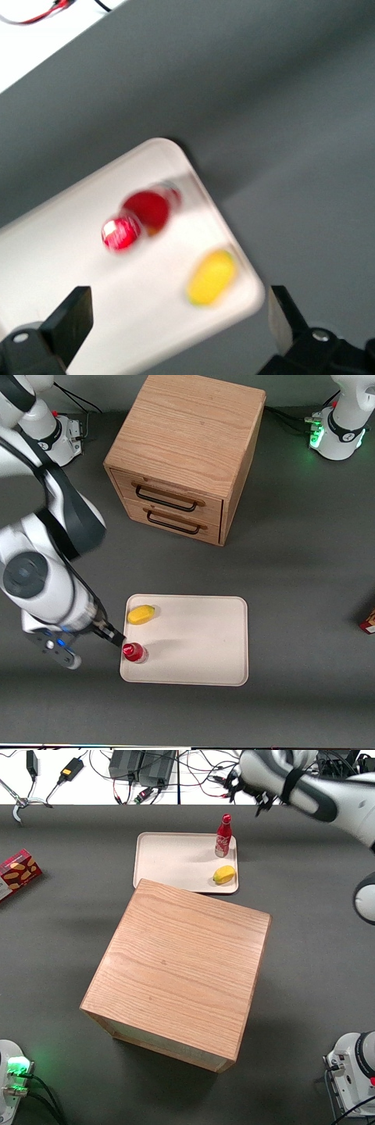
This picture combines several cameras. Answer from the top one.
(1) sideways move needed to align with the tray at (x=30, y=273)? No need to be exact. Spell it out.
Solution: Twenty-three centimetres left
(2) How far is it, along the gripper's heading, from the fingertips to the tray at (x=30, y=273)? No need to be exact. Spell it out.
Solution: Twenty-six centimetres
